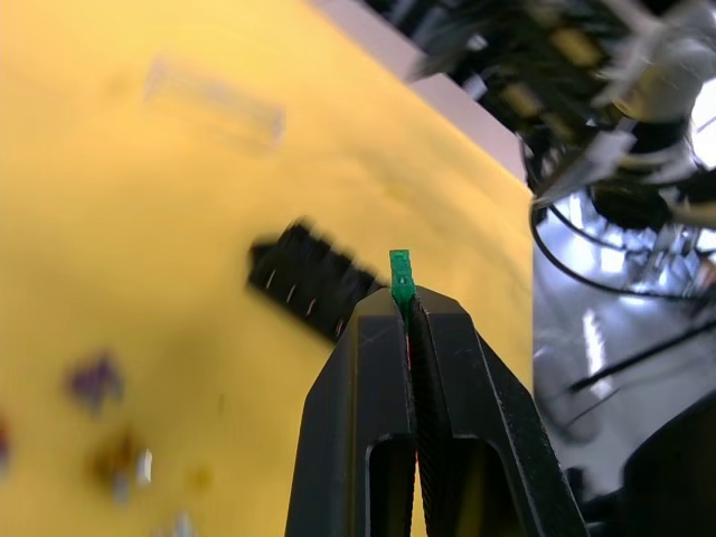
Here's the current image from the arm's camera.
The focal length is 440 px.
the spot at <316, 321> vs the green fuse @ <399, 276> farther: the spot at <316, 321>
the spot at <555, 105> depth from viewpoint: 0.208 m
distance from the spot at <695, 168> to the green fuse @ <399, 276>: 0.352 m
the spot at <596, 86> distance from the spot at <374, 336>: 0.188 m
camera range to the spot at <265, 235>: 0.269 m
